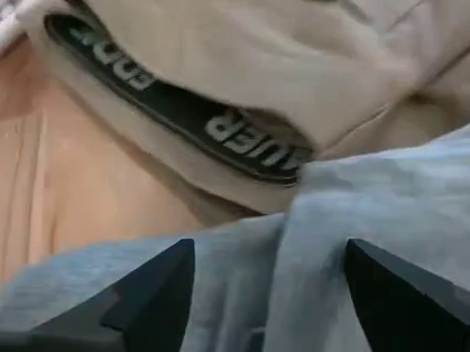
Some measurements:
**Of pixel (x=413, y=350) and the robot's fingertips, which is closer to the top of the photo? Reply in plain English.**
The robot's fingertips are nearer the top of the photo than pixel (x=413, y=350).

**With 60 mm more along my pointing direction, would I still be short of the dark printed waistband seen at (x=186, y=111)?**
Yes.

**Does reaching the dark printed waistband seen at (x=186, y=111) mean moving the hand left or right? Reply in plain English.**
The lateral correction needed for the dark printed waistband seen at (x=186, y=111) is to the left.

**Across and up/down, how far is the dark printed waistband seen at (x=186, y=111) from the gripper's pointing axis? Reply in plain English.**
To center the dark printed waistband seen at (x=186, y=111) on the tool axis, the gripper moves 43 mm left and 29 mm up.

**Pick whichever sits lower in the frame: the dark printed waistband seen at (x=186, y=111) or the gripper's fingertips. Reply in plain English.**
In the frame, the gripper's fingertips appear lower than the dark printed waistband seen at (x=186, y=111).

